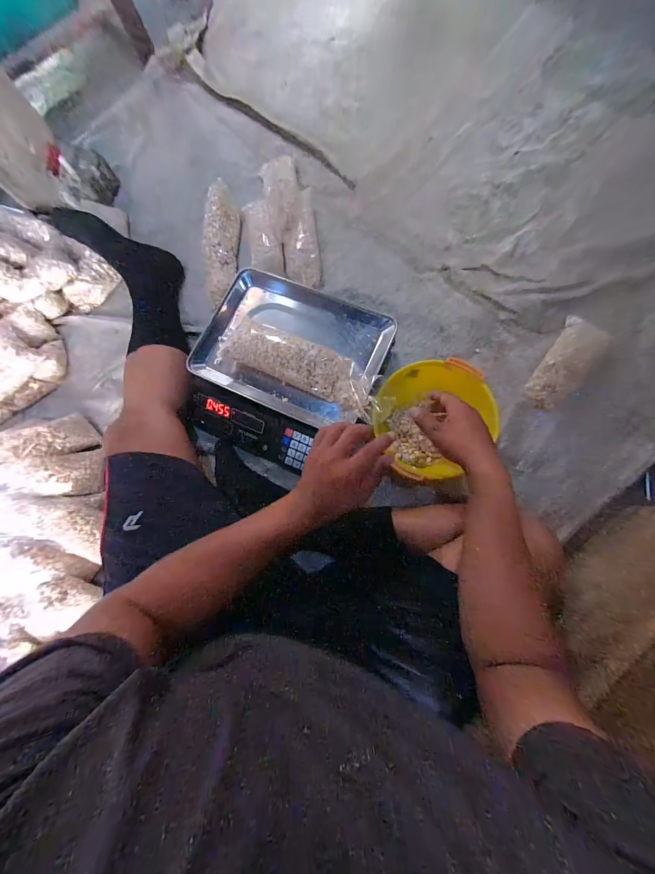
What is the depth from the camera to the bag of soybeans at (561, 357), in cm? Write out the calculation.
Edges: (592, 324), (539, 408)
Actual size parallel to the image plane ≈ 19.3 cm
Apparent size = √((592 - 539)² + (408 - 324)²) = 99 px
Focal length ≈ 300 px
Distance from the camera = focal length · actual size / apparent size = 300 · 19.3 / 99 = 58.5 cm
